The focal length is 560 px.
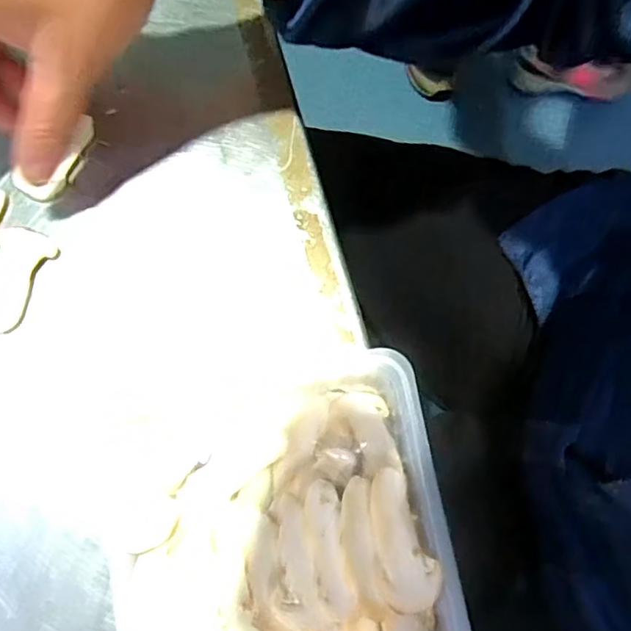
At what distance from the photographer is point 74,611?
248 millimetres

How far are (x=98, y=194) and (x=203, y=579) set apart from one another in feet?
0.65

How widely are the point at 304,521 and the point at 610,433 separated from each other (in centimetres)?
13.2

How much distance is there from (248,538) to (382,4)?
9.59 inches

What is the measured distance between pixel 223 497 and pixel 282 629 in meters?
0.06

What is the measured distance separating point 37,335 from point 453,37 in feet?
0.86

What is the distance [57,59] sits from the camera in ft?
0.75

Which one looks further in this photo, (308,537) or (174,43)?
(174,43)

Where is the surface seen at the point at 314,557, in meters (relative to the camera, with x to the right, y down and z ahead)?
(0.000, 0.104, 0.236)

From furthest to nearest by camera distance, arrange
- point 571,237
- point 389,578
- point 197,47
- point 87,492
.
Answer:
point 571,237
point 197,47
point 87,492
point 389,578

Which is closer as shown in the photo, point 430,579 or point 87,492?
point 430,579

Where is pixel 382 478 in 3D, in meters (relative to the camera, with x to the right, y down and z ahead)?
(0.030, 0.074, 0.251)

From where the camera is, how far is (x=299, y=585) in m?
0.23

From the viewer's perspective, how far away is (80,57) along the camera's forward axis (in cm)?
23.1

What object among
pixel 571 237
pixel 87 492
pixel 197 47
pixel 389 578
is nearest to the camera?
pixel 389 578

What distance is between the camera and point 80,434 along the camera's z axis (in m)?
0.27

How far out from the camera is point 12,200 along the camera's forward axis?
0.29 metres

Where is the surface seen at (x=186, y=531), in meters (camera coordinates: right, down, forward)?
(-0.056, 0.094, 0.238)

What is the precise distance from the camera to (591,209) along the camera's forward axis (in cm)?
39.3

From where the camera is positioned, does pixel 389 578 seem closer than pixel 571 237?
Yes

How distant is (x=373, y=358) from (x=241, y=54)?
191 millimetres

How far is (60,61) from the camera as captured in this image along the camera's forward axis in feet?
0.75

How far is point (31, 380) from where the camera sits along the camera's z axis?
27.5 centimetres
